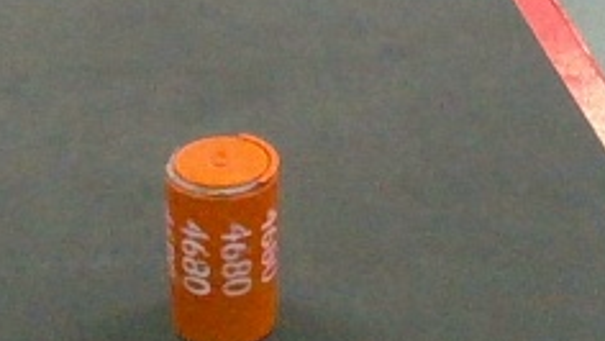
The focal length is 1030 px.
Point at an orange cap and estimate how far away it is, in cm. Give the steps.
Pixel: (221, 239)
Edges: (167, 243), (278, 243)
Size in the image = 278 − 167 = 111 px
Physical size ≈ 4.4 cm
Distance = focal length × physical size ÷ size in the image = 1030 × 4.4 ÷ 111 = 40.8 cm
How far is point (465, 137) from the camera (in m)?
0.588
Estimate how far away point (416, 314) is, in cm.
44.2
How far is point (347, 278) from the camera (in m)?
0.464
